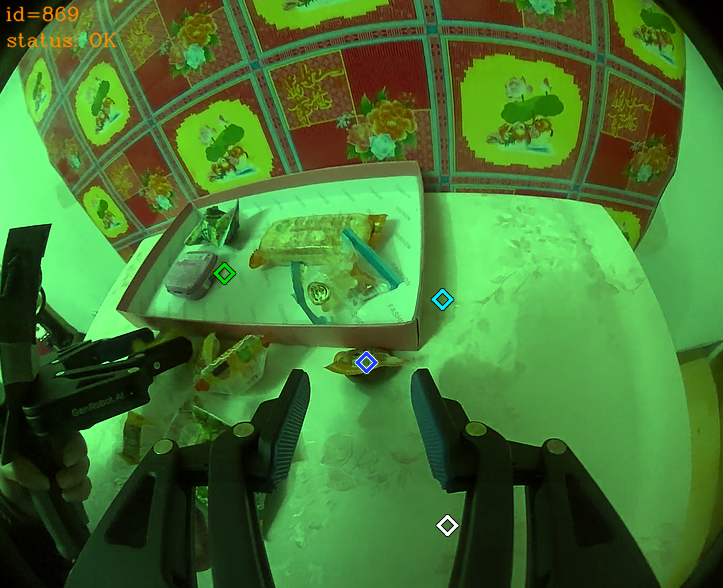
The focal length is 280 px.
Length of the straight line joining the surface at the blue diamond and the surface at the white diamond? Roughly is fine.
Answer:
9 cm.
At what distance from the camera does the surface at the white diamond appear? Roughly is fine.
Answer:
9 cm.
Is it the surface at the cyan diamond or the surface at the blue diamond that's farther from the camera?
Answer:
The surface at the cyan diamond.
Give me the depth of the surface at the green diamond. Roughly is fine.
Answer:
24 cm.
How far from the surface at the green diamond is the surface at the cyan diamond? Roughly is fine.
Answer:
19 cm.
